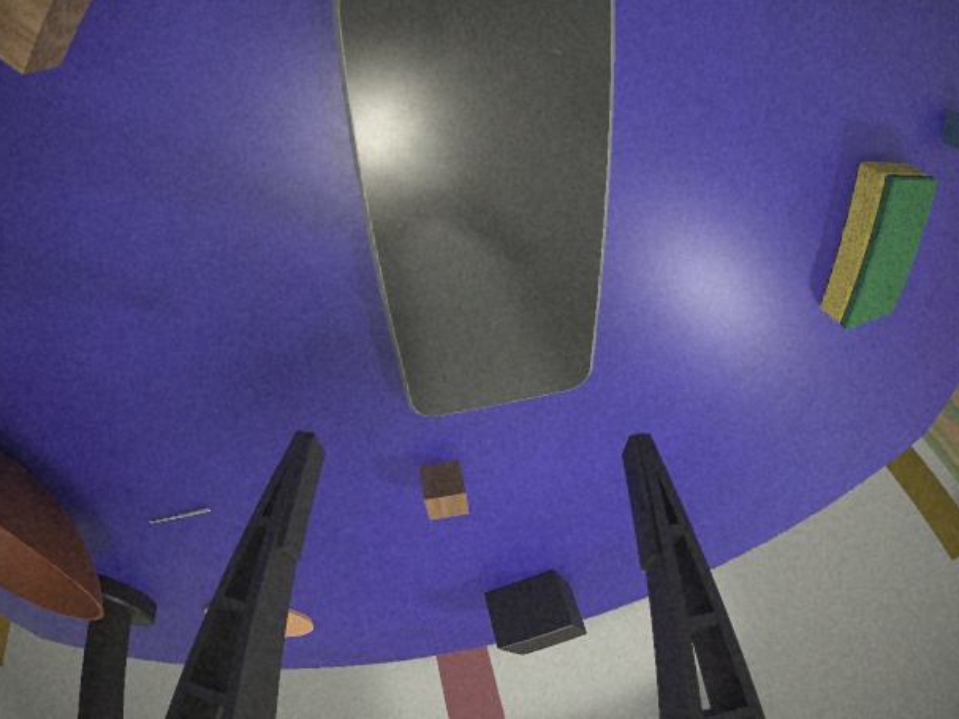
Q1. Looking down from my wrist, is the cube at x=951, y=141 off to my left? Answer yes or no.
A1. No

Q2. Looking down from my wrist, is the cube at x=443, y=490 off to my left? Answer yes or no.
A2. Yes

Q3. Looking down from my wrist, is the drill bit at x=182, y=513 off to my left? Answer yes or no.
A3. Yes

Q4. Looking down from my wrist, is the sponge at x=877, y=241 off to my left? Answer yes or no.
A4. No

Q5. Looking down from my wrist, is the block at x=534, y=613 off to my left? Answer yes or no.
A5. No

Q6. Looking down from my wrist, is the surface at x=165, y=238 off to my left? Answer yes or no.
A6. Yes

